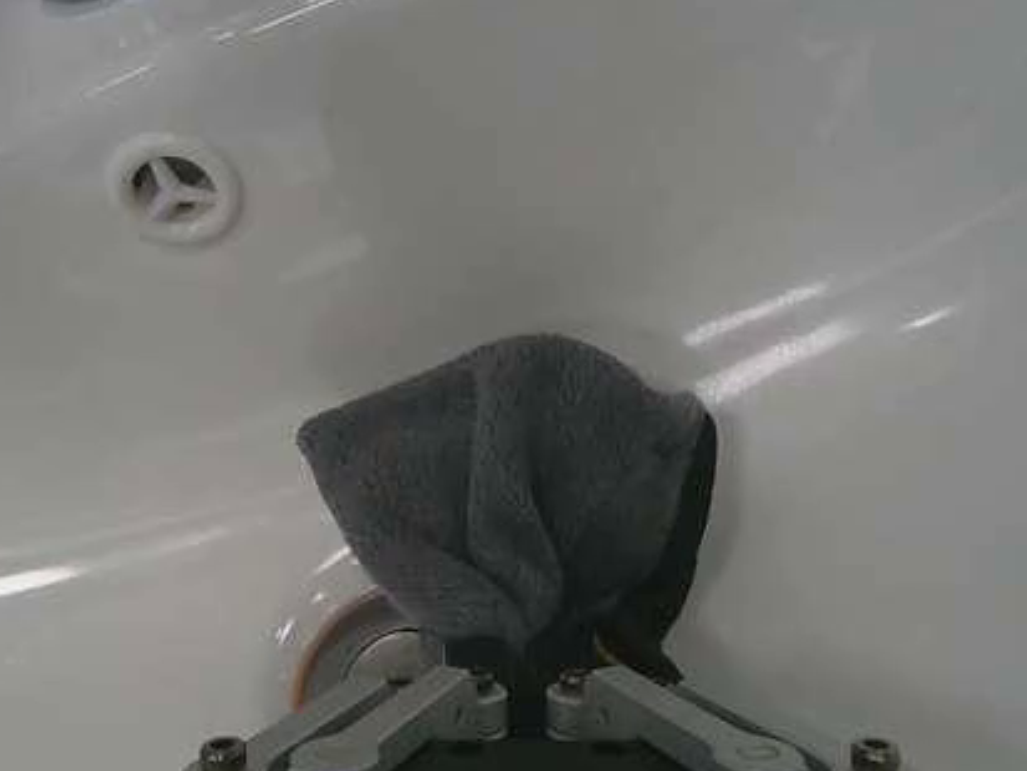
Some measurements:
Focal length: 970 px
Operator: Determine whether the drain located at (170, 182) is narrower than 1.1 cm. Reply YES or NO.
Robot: NO
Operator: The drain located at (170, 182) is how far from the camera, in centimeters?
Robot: 20.0
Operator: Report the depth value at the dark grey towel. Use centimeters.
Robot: 19.2
